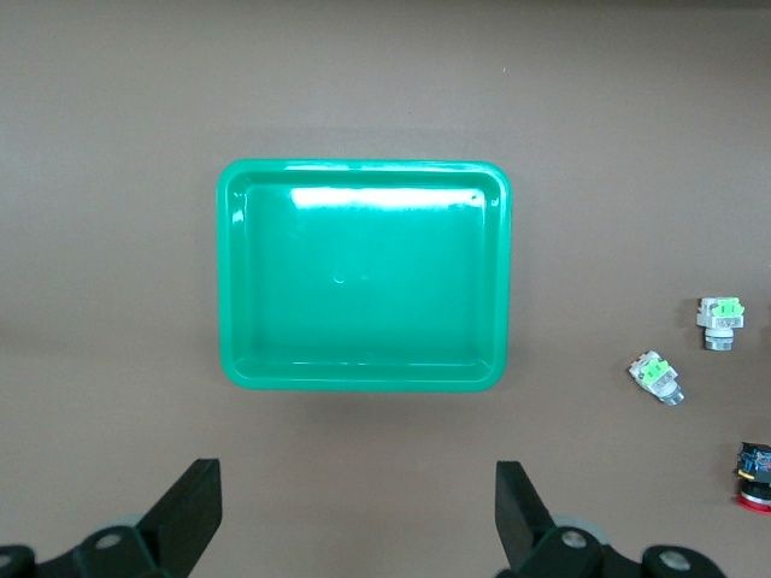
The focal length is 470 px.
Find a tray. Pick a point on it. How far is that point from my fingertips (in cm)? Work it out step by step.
Where the fingertips would meet: at (359, 470), depth ~ 16.4 cm
Tray: at (365, 267), depth ~ 55.8 cm
Ahead = object depth - fingertip depth = 55.8 - 16.4 = 39.4 cm
Right of the fingertips ~ -1.8 cm
Down from the fingertips ~ -9.4 cm
Distance = sqrt(ahead**2 + right**2 + down**2) = sqrt(39.4**2 + (-1.8)**2 + (-9.4)**2) = 40.5 cm
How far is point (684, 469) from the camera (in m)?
0.58
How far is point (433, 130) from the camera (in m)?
0.54
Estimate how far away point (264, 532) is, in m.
0.59
